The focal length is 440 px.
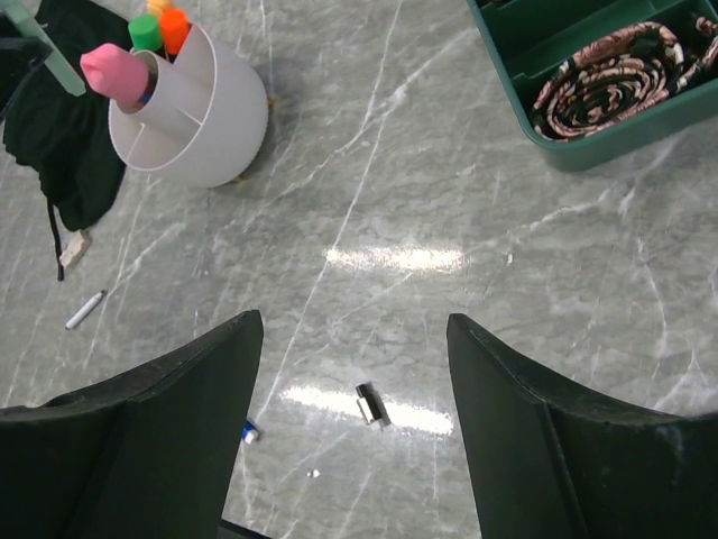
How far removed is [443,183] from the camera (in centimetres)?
38.4

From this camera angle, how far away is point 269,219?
465 millimetres

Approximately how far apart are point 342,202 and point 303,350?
0.15 meters

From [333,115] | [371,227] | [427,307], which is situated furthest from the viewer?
[333,115]

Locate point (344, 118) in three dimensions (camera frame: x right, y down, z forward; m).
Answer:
(-0.022, -0.147, 0.436)

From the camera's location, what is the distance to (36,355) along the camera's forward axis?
0.63 metres

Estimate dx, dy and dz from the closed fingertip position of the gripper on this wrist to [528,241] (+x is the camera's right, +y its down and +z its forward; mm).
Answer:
(133, -38, 199)

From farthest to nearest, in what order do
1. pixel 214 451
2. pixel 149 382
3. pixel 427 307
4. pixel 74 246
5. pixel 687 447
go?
pixel 74 246 > pixel 427 307 > pixel 214 451 > pixel 149 382 > pixel 687 447

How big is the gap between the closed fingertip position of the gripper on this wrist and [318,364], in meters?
0.29

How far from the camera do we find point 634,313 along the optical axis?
0.31 meters

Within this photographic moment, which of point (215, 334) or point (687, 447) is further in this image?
point (215, 334)

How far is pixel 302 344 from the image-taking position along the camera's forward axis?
0.43 m

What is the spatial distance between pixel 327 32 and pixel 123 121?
0.23 meters

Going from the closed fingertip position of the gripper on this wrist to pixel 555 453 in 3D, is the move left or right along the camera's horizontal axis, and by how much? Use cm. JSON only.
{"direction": "right", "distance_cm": 3.2}

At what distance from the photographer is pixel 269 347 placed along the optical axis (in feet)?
1.47

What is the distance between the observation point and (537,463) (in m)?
0.07

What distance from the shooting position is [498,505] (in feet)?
0.29

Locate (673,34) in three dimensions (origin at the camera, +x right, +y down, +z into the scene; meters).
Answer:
(0.182, -0.138, 0.259)

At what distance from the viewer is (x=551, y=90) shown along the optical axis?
288 mm

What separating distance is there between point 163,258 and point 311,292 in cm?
21.9

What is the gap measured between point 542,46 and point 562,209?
135 mm

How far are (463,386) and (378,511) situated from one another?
1.033 feet

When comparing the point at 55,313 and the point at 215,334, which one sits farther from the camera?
the point at 55,313

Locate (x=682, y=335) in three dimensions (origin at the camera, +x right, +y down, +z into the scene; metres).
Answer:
(0.216, 0.047, 0.298)

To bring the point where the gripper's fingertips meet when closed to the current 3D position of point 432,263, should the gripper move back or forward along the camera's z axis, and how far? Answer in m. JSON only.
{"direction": "forward", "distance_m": 0.233}

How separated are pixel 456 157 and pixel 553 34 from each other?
121 millimetres

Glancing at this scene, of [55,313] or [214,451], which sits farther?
[55,313]
